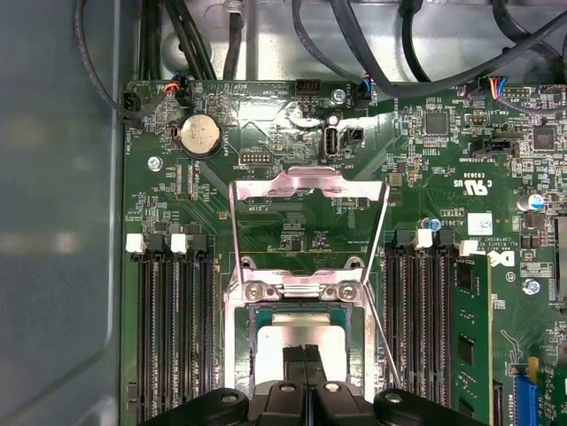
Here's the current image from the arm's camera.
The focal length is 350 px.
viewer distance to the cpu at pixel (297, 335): 17 cm
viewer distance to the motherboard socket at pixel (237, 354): 18 cm
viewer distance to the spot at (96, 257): 16 cm
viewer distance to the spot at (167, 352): 17 cm
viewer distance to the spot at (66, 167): 13 cm
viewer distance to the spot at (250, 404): 10 cm
